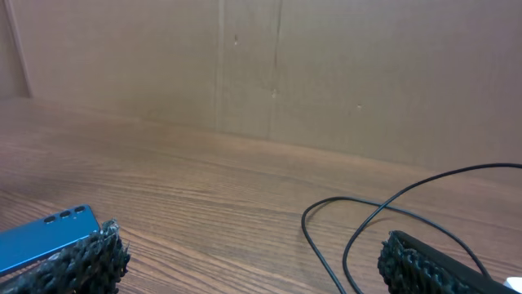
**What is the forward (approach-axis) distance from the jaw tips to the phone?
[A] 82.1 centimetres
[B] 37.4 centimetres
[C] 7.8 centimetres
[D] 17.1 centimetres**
[D] 17.1 centimetres

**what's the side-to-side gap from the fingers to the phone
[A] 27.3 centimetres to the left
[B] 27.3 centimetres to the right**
[A] 27.3 centimetres to the left

